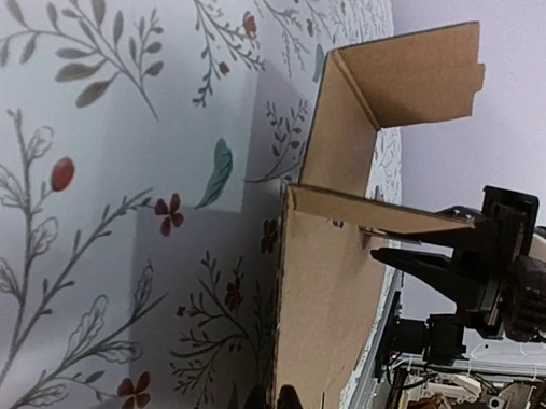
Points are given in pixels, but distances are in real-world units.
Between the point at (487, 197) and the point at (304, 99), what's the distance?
approximately 6.2 in
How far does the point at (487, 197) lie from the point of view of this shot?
approximately 9.5 in
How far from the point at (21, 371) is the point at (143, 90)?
approximately 3.0 in
